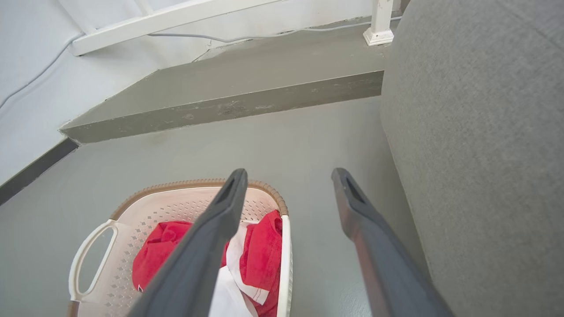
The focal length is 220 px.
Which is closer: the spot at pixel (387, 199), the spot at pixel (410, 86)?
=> The spot at pixel (410, 86)
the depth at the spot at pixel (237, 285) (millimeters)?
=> About 311mm
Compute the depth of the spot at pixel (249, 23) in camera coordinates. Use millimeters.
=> About 739mm
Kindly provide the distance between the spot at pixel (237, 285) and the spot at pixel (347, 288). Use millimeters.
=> About 165mm
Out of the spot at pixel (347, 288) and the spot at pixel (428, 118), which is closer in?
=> The spot at pixel (428, 118)
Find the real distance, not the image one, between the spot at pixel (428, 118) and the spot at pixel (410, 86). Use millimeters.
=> About 58mm
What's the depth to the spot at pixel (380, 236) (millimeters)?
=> About 70mm
